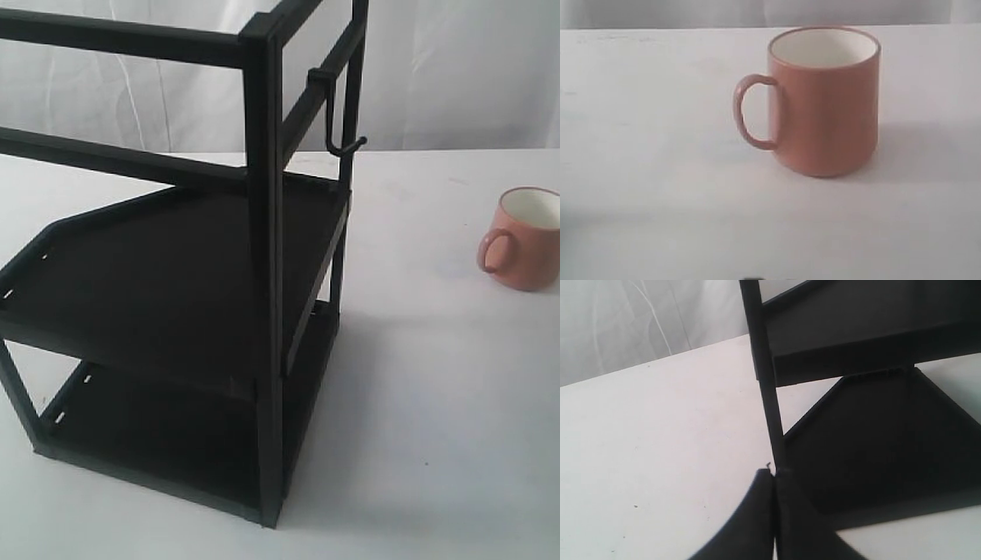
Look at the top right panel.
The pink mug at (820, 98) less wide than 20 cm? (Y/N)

Y.

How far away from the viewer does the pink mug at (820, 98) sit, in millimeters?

414 mm.

